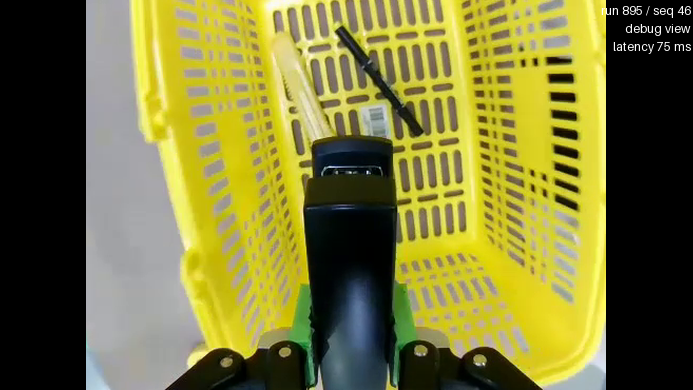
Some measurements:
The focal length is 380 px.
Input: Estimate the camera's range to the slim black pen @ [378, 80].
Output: 29.8 centimeters
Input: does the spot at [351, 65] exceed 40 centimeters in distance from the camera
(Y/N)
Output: N
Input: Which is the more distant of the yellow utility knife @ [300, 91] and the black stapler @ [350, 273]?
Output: the yellow utility knife
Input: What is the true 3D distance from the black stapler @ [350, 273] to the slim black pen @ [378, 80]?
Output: 21.5 centimeters
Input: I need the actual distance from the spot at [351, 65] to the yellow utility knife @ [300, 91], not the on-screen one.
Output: 4.8 centimeters
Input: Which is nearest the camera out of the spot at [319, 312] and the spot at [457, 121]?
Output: the spot at [319, 312]
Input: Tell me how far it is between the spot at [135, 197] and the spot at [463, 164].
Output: 31.2 centimeters
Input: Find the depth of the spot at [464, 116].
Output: 31.3 centimeters
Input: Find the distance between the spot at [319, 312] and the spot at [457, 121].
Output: 24.0 centimeters
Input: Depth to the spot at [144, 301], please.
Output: 37.2 centimeters
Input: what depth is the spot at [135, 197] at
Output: 34.1 centimeters
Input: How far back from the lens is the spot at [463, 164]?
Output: 32.5 centimeters
